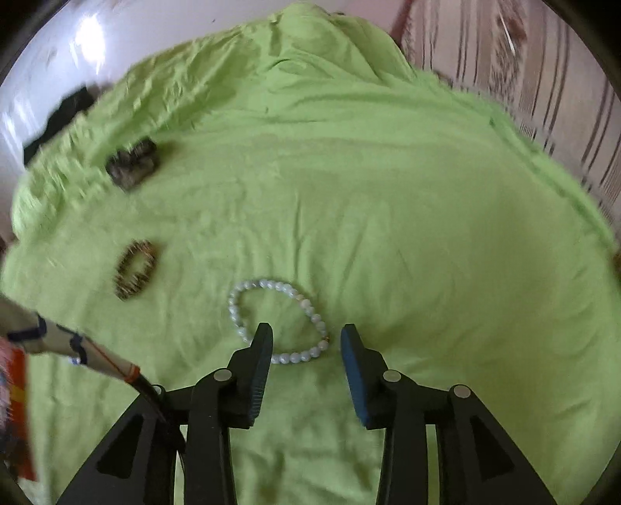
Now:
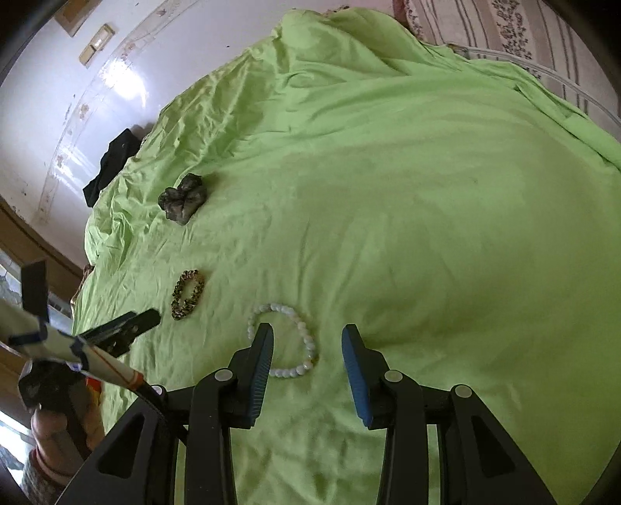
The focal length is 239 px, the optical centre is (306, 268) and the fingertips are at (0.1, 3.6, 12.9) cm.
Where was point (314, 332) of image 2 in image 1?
[321, 311]
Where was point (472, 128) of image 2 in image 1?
[455, 146]
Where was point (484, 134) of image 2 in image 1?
[467, 152]
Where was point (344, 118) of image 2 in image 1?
[328, 111]
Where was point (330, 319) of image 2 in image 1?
[341, 297]
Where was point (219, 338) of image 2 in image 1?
[188, 321]
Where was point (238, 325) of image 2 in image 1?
[213, 304]
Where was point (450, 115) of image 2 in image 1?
[433, 131]
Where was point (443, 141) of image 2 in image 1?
[429, 151]
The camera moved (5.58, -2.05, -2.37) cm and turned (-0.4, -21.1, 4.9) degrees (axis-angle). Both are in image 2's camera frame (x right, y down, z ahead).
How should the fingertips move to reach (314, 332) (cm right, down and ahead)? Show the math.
In image 1: (321, 311)
Lens distortion: small
With the camera's turn undone = (321, 311) rotated by (0.4, 21.1, -4.9) degrees = (420, 308)
Parallax in x = 420 - 314 = 106 px
Pixels from centre = 420 - 306 = 114 px
Depth = (focal length · move right - pixels from centre · move ahead) / parallax = (239 · 5.58 - 114 · (-2.37)) / 106 = (1333.62 - (-270.18)) / 106 = 1603.8 / 106 = 15.1 cm
Right of the camera ≈ 0.5 cm
Down from the camera ≈ 4.2 cm
Offset = (right, down, depth) - fingertips = (0.5, 4.2, 15.1) - (0.1, 3.6, 12.9) = (0.4, 0.6, 2.2) cm
Would the fingertips close on that exact spot? no
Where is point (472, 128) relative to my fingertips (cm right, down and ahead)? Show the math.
In image 1: (455, 146)
Lens distortion: significant, but it mostly cancels in the depth
With the camera's turn undone = (455, 146) rotated by (0.4, 21.1, -4.9) degrees = (606, 73)
Parallax in x = 606 - 472 = 134 px
Pixels from centre = 606 - 306 = 300 px
Depth = (focal length · move right - pixels from centre · move ahead) / parallax = (239 · 5.58 - 300 · (-2.37)) / 134 = (1333.62 - (-711)) / 134 = 2044.62 / 134 = 15.3 cm
Right of the camera ≈ 15.5 cm
Down from the camera ≈ -13.0 cm
Offset = (right, down, depth) - fingertips = (15.5, -13.0, 15.3) - (0.1, 3.6, 12.9) = (15.4, -16.6, 2.4) cm
Would the fingertips close on that exact spot? no
